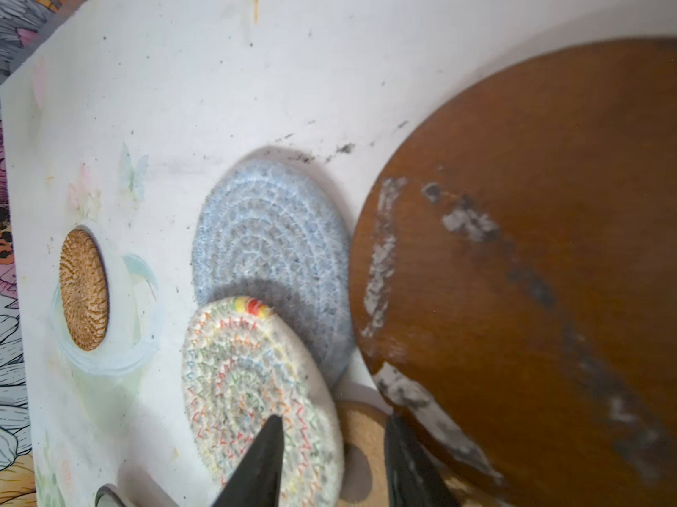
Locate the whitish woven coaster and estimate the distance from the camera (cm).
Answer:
(251, 396), 12.8 cm

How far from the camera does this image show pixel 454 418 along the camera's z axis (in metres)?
0.08

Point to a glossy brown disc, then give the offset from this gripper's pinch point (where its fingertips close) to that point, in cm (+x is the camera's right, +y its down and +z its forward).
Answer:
(573, 263), offset (5.8, -5.3, -2.4)

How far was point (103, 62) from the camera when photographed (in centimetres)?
21.9

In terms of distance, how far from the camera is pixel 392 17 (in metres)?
0.10

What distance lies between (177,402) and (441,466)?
0.582ft

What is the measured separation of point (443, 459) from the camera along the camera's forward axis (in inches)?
3.36

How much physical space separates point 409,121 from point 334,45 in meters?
0.04

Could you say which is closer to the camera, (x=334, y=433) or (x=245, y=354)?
(x=334, y=433)

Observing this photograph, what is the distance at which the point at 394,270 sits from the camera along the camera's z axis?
0.09 meters

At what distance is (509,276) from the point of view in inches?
2.92

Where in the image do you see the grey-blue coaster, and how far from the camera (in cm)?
(270, 246), 13.0 cm

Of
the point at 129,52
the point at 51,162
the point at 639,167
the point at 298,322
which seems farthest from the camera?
the point at 51,162

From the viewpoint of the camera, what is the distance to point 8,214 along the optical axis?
0.46m

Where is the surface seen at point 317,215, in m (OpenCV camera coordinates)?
(-0.009, -0.014, 0.115)

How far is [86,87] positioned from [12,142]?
0.26 meters

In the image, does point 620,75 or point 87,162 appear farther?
point 87,162

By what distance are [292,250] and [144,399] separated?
0.629 ft

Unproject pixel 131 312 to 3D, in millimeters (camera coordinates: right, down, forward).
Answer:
(-162, 43, 217)

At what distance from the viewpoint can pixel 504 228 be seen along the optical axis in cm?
7.5
